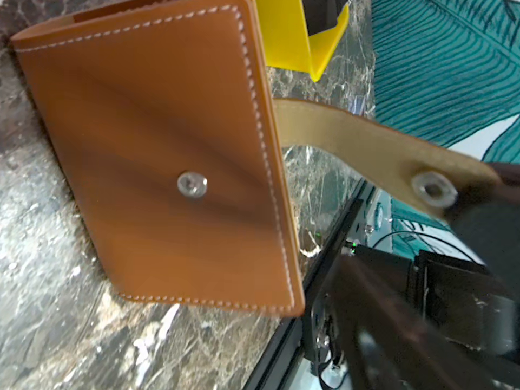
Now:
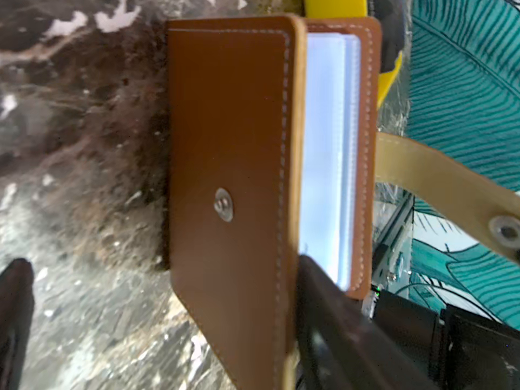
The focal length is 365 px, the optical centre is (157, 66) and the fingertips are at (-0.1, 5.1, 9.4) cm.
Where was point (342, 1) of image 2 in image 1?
out of view
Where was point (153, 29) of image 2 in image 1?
[28, 17]
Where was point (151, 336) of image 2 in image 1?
[77, 353]
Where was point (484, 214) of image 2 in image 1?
[405, 173]
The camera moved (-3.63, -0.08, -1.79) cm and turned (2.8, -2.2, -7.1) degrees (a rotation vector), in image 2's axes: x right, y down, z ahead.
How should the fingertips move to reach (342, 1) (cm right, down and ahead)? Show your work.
In image 1: out of view, so can't triangulate
Estimated depth ≈ 22.4 cm
Right of the camera ≈ 11.4 cm
Down from the camera ≈ -3.7 cm
From the fingertips = (right, down, depth) − fingertips = (11.4, -3.7, 22.4) − (-0.1, 5.1, 9.4) = (11.5, -8.8, 13.0) cm
Is that point where the fingertips would close? no
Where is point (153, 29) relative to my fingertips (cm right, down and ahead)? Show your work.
In image 1: (28, 17)
Lens distortion: small
Without the rotation = (28, 17) rotated by (-2.8, 2.2, 7.1) degrees = (50, 21)
Shift in x = 50 − 153 = -103 px
Pixels from centre = 50 − 157 = -107 px
Depth = (focal length × move right − pixels from centre × move ahead) / shift = (365 × (-3.63) − (-107) × (-1.79)) / (-103) = (-1324.95 − 191.53) / (-103) = -1516.48 / (-103) = 14.7 cm
Right of the camera = (x − centre x) × depth / focal length = (153 − 157) × 14.7 / 365 = -0.2 cm
Down from the camera = (y − centre y) × depth / focal length = (29 − 66) × 14.7 / 365 = -1.5 cm
From the fingertips = (right, down, depth) − fingertips = (-0.2, -1.5, 14.7) − (-0.1, 5.1, 9.4) = (-0.1, -6.6, 5.3) cm
Is that point where the fingertips would close? no
